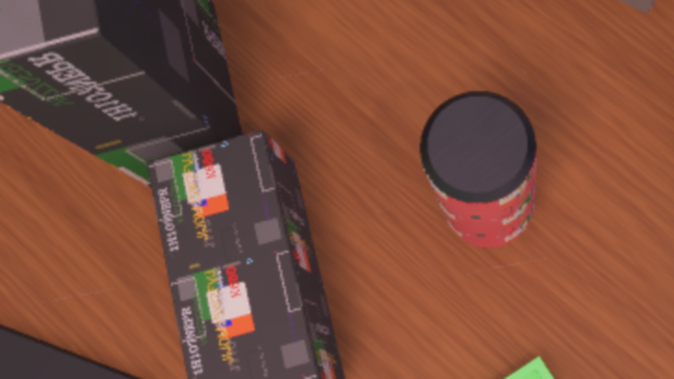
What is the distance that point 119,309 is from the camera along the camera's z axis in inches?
22.88

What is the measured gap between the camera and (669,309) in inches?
20.40

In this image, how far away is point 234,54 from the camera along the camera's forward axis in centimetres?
60.3

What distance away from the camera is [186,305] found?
0.498 metres

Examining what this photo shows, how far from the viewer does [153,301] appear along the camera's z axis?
1.897 feet
